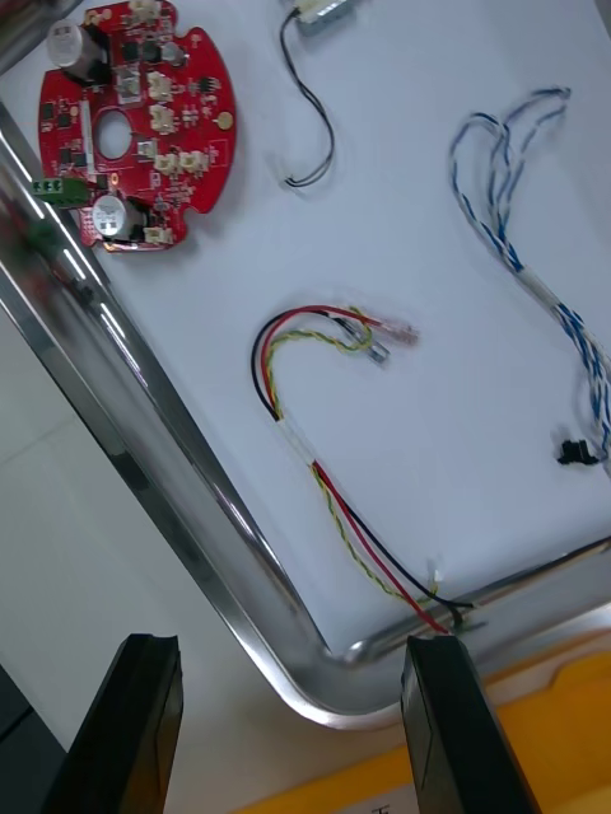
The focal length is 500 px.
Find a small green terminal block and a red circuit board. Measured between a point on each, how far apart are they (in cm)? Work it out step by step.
Small green terminal block: pixel (64, 193), depth ~ 20.0 cm
Red circuit board: pixel (203, 103), depth ~ 18.8 cm
Gap across the image ~ 6.5 cm
Depth gap = 20.0 - 18.8 = 1.2 cm
Distance = sqrt(gap across the image**2 + depth gap**2) = sqrt(6.5**2 + 1.2**2) = 6.6 cm
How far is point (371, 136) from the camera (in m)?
0.196
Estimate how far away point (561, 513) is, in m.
0.217
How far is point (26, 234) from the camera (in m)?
0.212
